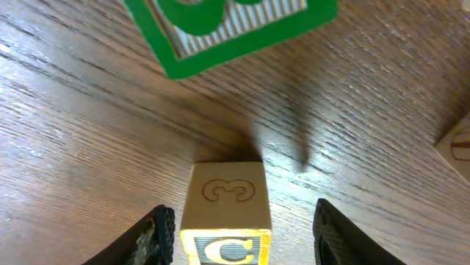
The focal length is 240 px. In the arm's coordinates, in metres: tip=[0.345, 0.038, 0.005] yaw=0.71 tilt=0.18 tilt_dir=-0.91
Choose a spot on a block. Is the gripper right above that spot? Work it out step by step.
Block: at (225, 223)
Where the gripper would land: (233, 217)
Gap right in the picture ≈ -0.002 m
Gap up in the picture ≈ 0.018 m (measured parallel to the ground, though from here the point appears below the landing spot)
Picture right, in the arm's axes = (cos(yaw), sin(yaw)) = (cos(0.71), sin(0.71)) = (0.758, 0.652)
Picture up, in the arm's axes = (-sin(yaw), cos(yaw)) = (-0.652, 0.758)
Move = gap right × picture right + gap up × picture up = -0.002 × (0.758, 0.652) + 0.018 × (-0.652, 0.758) = (-0.013, 0.012) m
Goal = tip + move = (0.345, 0.038) + (-0.013, 0.012) = (0.332, 0.050) m
Length of the move = √((-0.013)² + 0.012²) = 0.018 m
Lined up (within 0.02 m)? 0.018 < 0.02, so yes
